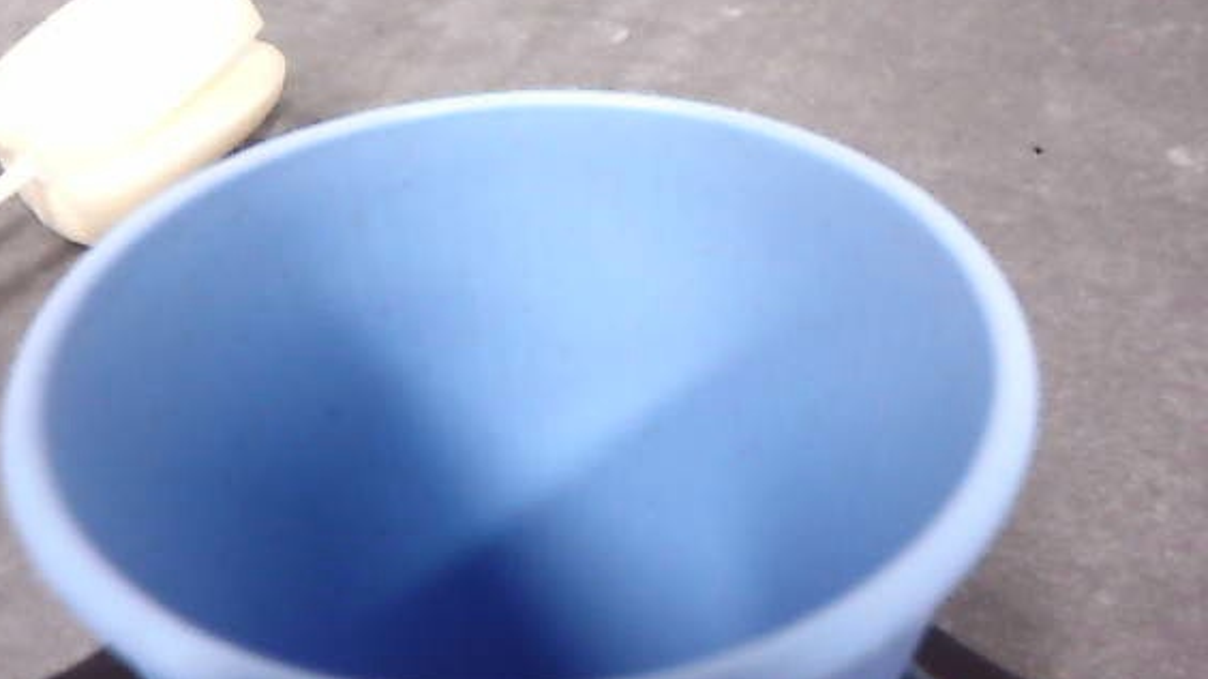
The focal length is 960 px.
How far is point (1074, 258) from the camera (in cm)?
23.7
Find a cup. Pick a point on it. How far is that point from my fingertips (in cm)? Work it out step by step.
Where the fingertips would meet: at (538, 581), depth ≈ 13.4 cm
Cup: at (523, 525), depth ≈ 13.5 cm
Ahead = object depth - fingertip depth = 13.5 - 13.4 = 0.1 cm
Right of the fingertips ≈ -0.2 cm
Down from the fingertips ≈ -0.8 cm
Distance = sqrt(ahead^2 + right^2 + down^2) = sqrt(0.1^2 + (-0.2)^2 + (-0.8)^2) = 0.8 cm
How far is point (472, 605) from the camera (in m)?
0.139
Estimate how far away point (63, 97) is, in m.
0.243
